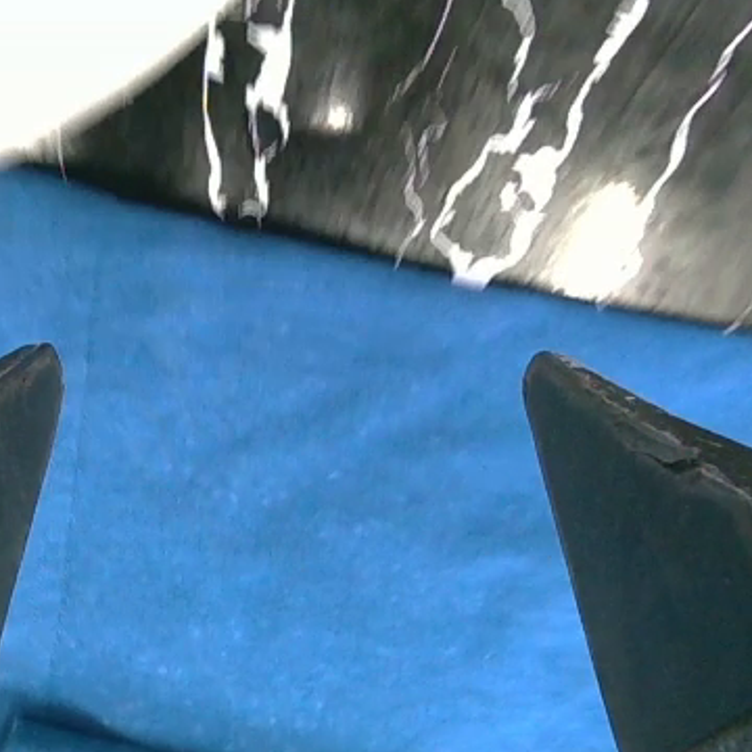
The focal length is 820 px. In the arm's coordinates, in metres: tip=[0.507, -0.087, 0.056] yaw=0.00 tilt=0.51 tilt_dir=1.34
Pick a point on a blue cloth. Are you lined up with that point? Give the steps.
Blue cloth: at (293, 552)
Where the gripper would land: (272, 281)
Offset right in the picture ≈ 0.005 m
Offset up in the picture ≈ -0.079 m
Picture right, in the arm's axes = (cos(yaw), sin(yaw)) = (cos(0.00), sin(0.00)) = (1.000, 0.000)
Picture up, in the arm's axes = (-sin(yaw), cos(yaw)) = (0.000, 1.000)
Move = offset right × picture right + offset up × picture up = 0.005 × (1.000, 0.000) + (-0.079) × (0.000, 1.000) = (0.005, -0.079) m
Target = tip + move = (0.507, -0.087) + (0.005, -0.079) = (0.512, -0.166) m
Distance to move = √(0.005² + (-0.079)²) = 0.079 m
Lined up (within 0.02 m)? 0.079 ≥ 0.02, so no
